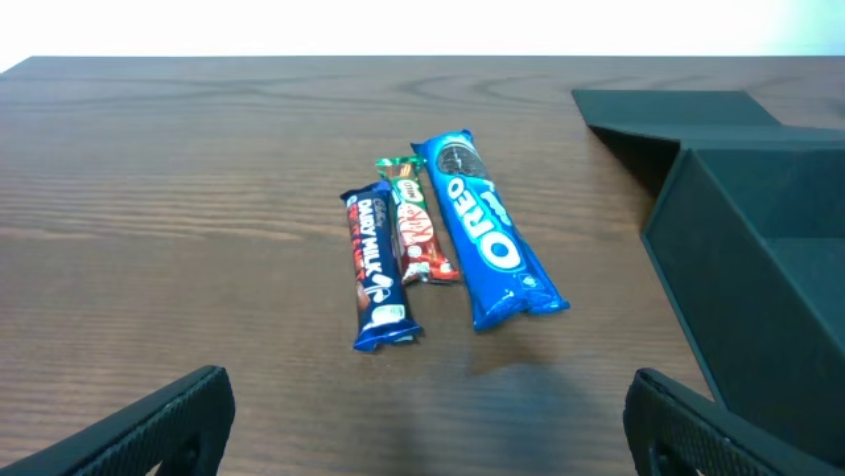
Operator check: the blue cookie packet at (x=508, y=283) left or right of TCP?
right
What's the approach-axis offset to the blue cookie packet at (x=508, y=283) from the fingertips in inches? No need to be exact.
6 inches
